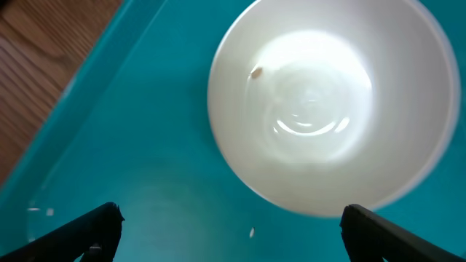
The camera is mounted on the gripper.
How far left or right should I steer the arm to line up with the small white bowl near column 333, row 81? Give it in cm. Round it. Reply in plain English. The sideways correction needed to align the end effector with the small white bowl near column 333, row 81 is 7cm to the right.
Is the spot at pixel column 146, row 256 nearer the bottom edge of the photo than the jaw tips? Yes.
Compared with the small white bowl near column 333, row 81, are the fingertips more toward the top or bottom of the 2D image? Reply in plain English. The fingertips are closer to the bottom edge than the small white bowl near column 333, row 81.
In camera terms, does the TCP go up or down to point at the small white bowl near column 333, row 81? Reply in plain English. Seen from the hand camera, aiming at the small white bowl near column 333, row 81 calls for a shift up.
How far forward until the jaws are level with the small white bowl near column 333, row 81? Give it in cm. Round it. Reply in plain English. Moving straight along its axis, the tool tip reaches the level of the small white bowl near column 333, row 81 after 9cm.
